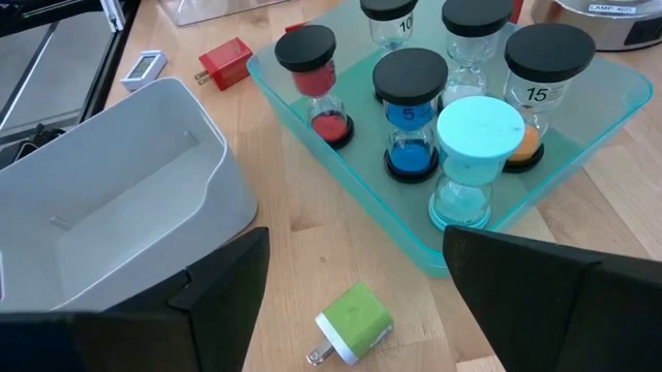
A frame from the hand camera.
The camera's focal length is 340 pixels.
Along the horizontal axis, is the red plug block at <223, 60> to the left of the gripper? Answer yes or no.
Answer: Yes.
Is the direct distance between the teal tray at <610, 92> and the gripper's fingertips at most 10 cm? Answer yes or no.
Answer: No.
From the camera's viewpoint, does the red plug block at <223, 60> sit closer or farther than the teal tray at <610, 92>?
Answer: Farther.
